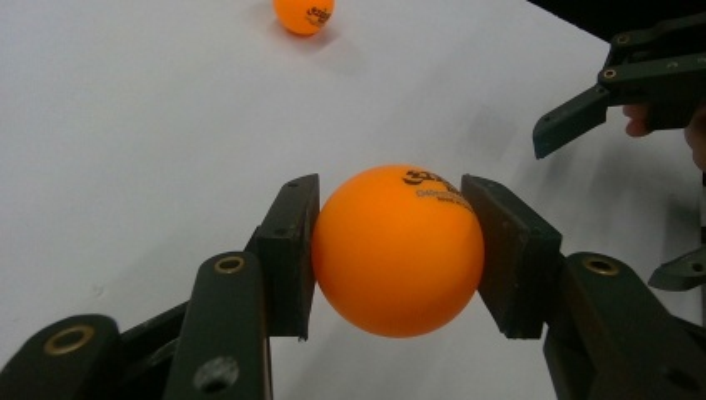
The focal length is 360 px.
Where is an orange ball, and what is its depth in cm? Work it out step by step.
Position in the image: (398, 237)
Edge pixels: (337, 190), (458, 312)
Span in the image = √((458 − 337)² + (312 − 190)²) = 172 px
True span ≈ 4.0 cm
Distance = focal length × true span ÷ span in the image = 360 × 4.0 ÷ 172 = 8.4 cm
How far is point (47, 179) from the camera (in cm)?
15.8
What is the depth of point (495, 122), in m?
0.24
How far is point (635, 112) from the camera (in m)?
0.18
